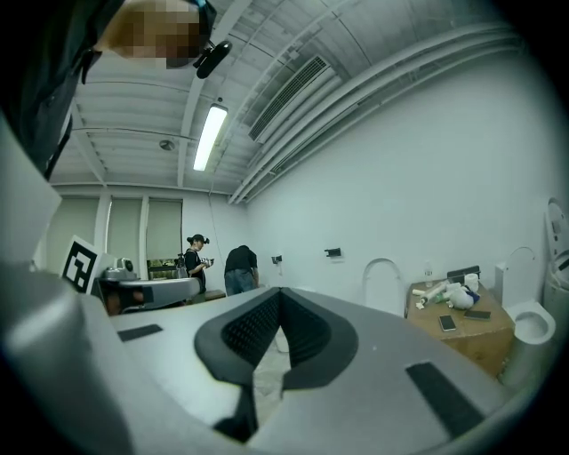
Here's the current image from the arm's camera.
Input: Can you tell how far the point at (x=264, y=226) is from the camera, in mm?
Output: I'd say 2905 mm.
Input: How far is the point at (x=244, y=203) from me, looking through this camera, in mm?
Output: I'd estimate 3674 mm.
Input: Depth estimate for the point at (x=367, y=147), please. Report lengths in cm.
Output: It's roughly 126.8 cm from the lens.
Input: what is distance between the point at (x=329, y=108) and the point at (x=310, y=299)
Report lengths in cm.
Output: I'd say 187.8 cm.
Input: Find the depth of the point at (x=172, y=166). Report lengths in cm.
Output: Around 203.4 cm.
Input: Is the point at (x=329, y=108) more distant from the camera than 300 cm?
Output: No.
